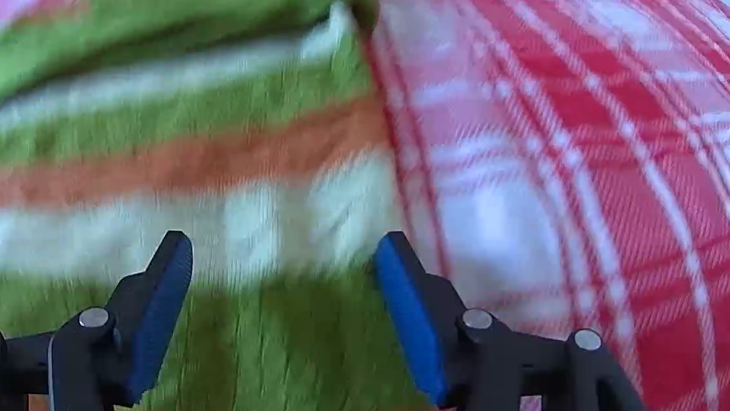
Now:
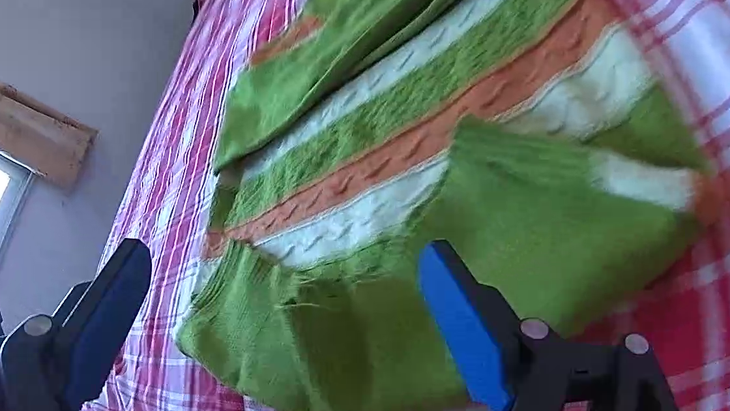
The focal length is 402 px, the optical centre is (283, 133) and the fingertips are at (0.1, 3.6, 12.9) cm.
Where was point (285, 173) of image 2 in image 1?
out of view
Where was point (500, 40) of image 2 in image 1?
[232, 106]
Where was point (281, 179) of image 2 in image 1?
out of view
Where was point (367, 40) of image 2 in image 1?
[104, 43]
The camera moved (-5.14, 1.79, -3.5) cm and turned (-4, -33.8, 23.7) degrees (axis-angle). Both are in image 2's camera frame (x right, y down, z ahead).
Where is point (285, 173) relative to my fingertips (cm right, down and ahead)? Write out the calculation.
In image 1: out of view, so can't triangulate
Depth by eye: about 35.1 cm
Right of the camera = (x - centre x) * depth / focal length = (285 - 283) * 35.1 / 402 = 0.2 cm
Down from the camera = (y - centre y) * depth / focal length = (173 - 133) * 35.1 / 402 = 3.5 cm
Offset = (right, down, depth) - fingertips = (0.2, 3.5, 35.1) - (0.1, 3.6, 12.9) = (0.1, -0.1, 22.2) cm
If I closed now, would that point be between the fingertips? no
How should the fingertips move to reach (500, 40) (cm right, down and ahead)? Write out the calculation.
In image 1: (232, 106)
Lens distortion: too large to triangulate
Depth by eye: about 21.0 cm
Right of the camera: about 13.0 cm
Down from the camera: about -5.6 cm
Offset = (right, down, depth) - fingertips = (13.0, -5.6, 21.0) - (0.1, 3.6, 12.9) = (12.9, -9.2, 8.1) cm
If I closed now, would that point be between the fingertips? no
